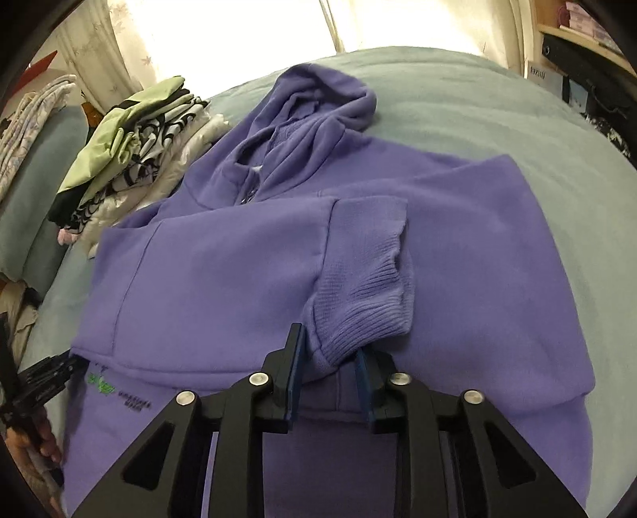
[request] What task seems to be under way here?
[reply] A piece of clothing is being folded on a bed.
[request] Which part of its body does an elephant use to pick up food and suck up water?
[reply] An elephant uses its trunk.
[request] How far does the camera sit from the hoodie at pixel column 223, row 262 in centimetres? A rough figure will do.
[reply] Estimated at 16 cm.
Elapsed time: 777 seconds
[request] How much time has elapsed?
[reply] 777 seconds have elapsed.
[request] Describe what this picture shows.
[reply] Two black gripper jaws reach over a partly folded purple garment on a pale green bed, with a pile of other clothes behind it.
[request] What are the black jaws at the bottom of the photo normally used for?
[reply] Gripping and holding things
